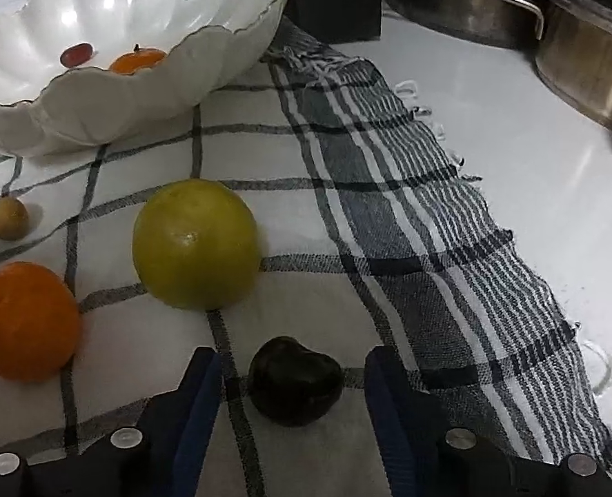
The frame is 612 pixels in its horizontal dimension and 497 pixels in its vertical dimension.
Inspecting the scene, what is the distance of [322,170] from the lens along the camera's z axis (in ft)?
0.706

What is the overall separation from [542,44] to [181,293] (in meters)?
0.360

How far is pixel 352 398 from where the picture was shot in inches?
5.35

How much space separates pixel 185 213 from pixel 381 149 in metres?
0.129

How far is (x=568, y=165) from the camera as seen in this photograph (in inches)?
9.22

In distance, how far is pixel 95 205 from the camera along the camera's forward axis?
0.195m

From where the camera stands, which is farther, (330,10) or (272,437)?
(330,10)

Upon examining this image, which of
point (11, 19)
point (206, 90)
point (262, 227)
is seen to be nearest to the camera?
point (262, 227)

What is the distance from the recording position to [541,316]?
5.88 inches

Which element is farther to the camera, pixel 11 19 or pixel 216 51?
pixel 11 19

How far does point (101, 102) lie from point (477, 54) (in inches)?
12.87

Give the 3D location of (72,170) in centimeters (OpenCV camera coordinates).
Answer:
(-13.3, -4.4, 21.5)

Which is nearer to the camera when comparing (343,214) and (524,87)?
(343,214)

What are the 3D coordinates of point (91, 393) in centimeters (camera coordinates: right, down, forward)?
(-7.6, 5.2, 13.2)

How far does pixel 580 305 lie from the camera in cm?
16.3

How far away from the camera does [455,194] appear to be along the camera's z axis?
201 mm

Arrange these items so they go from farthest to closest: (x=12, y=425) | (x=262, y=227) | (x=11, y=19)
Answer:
(x=11, y=19), (x=262, y=227), (x=12, y=425)

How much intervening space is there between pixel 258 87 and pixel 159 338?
190 mm

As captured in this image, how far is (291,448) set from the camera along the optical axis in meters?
0.124

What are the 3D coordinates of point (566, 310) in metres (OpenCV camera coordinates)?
(0.115, 0.028, 0.161)

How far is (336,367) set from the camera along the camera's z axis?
4.90 inches

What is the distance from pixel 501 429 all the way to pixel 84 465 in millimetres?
128

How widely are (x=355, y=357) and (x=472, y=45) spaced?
34.9 cm
